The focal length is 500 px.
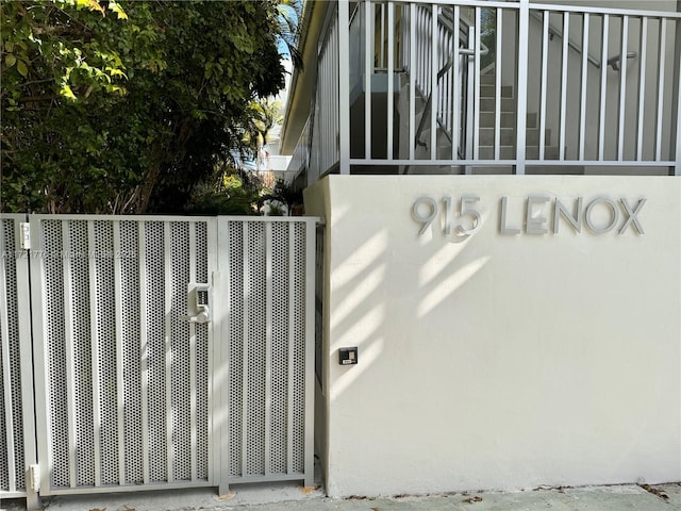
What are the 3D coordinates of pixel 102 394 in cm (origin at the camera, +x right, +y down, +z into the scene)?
(-158, 92, 335)

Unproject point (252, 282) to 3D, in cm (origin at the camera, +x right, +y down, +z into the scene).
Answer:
(-60, 19, 347)

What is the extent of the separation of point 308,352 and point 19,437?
1953 millimetres

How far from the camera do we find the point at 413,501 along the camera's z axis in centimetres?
350

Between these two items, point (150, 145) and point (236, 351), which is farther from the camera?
point (150, 145)

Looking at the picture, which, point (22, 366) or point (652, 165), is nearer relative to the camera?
point (22, 366)

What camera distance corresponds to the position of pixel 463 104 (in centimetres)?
503

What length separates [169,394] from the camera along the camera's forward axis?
3.39m

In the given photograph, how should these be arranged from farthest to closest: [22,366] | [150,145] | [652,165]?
[150,145] → [652,165] → [22,366]

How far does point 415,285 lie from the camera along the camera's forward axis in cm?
350

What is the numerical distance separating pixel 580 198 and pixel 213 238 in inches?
102

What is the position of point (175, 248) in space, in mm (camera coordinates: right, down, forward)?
(-1102, -46, 3354)

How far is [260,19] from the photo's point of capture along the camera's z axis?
441cm

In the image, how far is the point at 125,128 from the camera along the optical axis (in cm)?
399

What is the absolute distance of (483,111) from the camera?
5242 mm

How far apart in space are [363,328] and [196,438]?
1369mm

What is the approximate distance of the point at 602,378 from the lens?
3705mm

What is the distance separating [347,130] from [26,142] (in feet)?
7.84

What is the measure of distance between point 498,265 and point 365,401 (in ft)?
4.39

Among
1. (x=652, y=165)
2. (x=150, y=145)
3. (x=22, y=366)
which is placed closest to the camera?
(x=22, y=366)

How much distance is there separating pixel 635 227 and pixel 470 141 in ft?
4.40

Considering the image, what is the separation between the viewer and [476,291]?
3.56m

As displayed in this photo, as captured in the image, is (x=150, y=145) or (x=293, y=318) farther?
(x=150, y=145)
